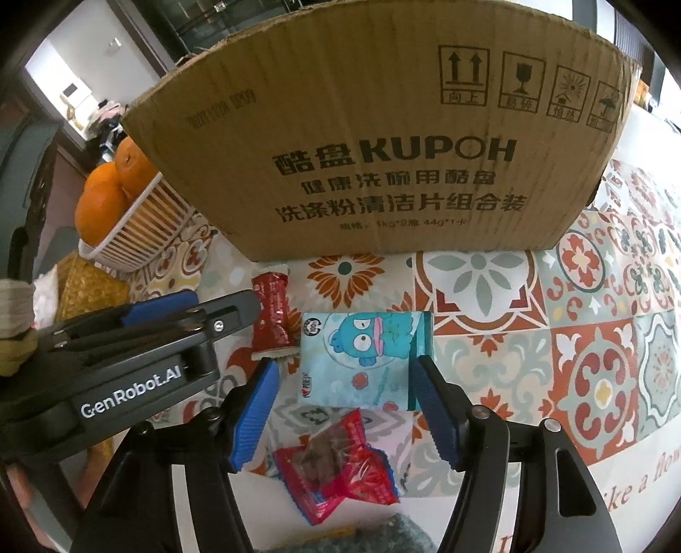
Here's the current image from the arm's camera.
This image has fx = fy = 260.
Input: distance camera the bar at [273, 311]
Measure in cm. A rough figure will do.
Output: 16 cm
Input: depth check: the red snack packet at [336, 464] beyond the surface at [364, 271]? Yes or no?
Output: no
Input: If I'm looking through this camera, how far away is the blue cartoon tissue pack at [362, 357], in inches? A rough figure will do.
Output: 5 in
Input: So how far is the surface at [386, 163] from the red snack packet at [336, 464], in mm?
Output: 140 mm
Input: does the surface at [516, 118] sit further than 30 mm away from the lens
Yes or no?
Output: yes
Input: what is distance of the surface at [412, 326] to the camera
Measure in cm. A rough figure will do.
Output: 13 cm
